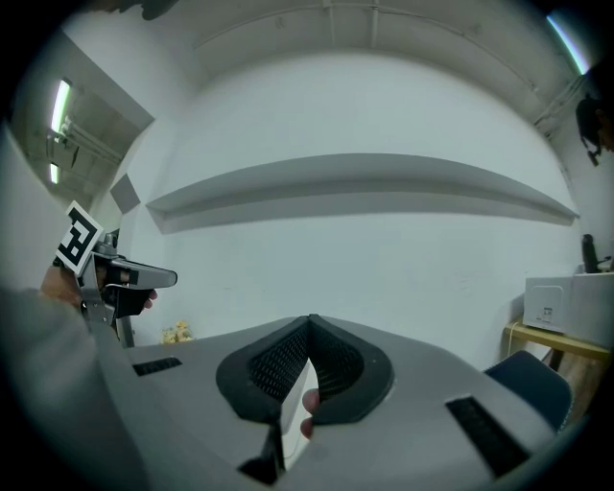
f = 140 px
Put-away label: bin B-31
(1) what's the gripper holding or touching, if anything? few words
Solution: a white object, possibly held by fingers
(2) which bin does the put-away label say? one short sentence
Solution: The label says bin B-31.
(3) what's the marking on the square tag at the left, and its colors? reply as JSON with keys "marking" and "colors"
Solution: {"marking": "blocky fiducial-style pattern", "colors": ["black", "white"]}
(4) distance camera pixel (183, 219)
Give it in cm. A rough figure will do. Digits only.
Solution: 67
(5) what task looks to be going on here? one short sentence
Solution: Someone seems to be handling a white object at the gripper's jaws, maybe a handover, but the exact task isn't clear.
